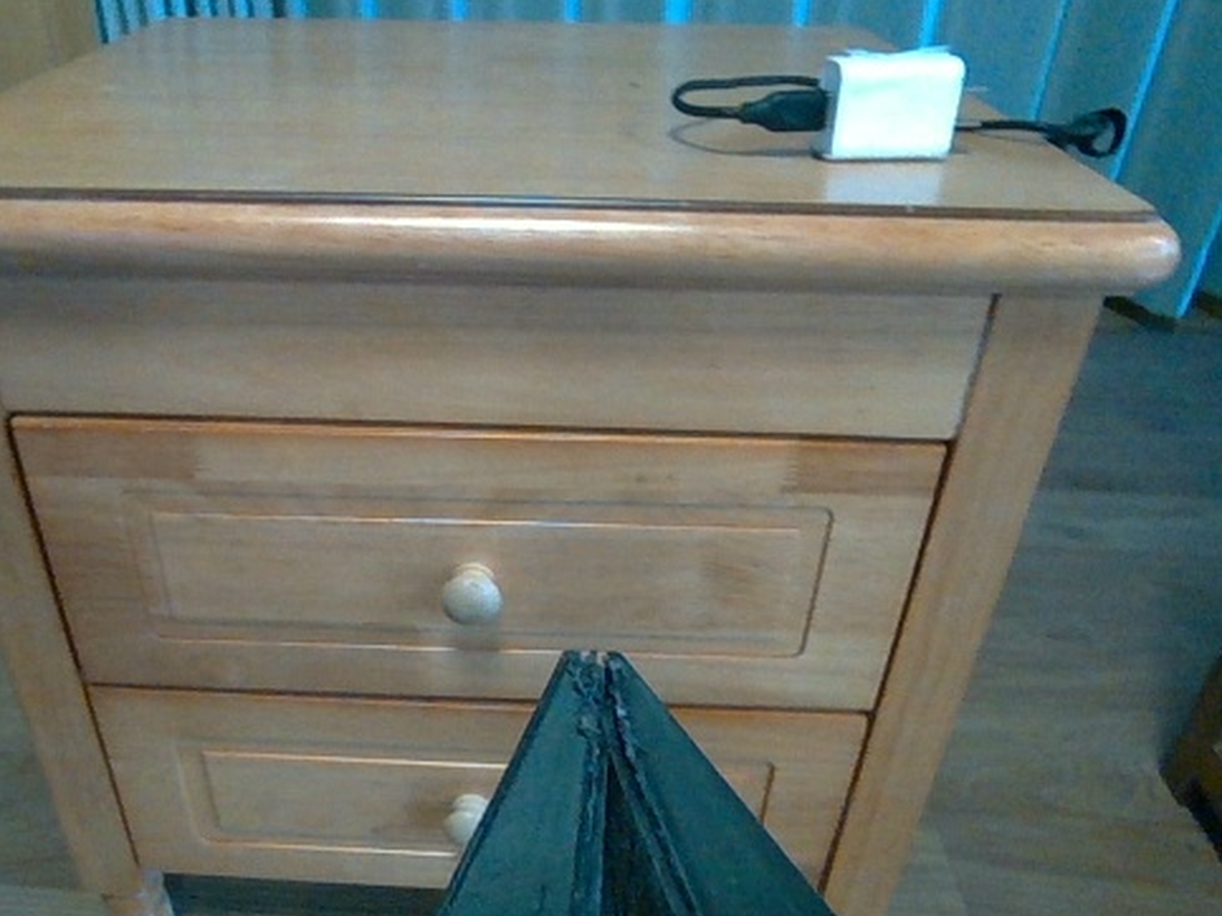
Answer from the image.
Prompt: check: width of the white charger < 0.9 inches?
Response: No.

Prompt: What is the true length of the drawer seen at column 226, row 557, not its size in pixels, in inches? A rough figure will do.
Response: Around 15 inches, longest side.

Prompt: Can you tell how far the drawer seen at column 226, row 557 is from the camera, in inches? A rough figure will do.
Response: Depth: 17 inches.

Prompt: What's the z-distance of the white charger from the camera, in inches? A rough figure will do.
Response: Estimated at 15 inches.

